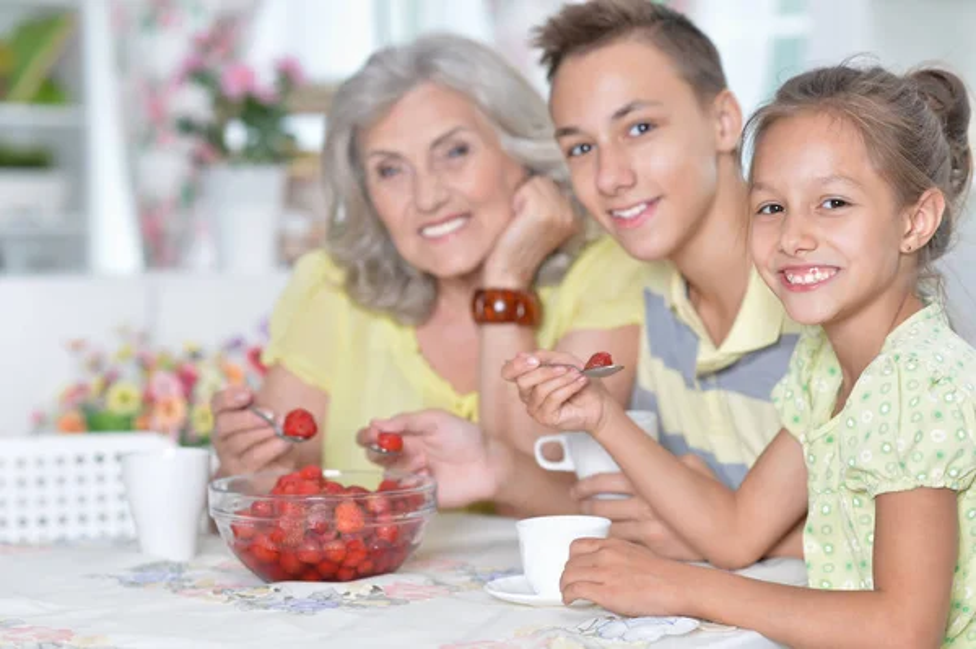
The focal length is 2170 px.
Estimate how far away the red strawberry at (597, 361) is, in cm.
178.6
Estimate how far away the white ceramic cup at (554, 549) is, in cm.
171.1
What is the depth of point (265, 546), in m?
1.743
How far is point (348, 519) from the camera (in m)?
1.740
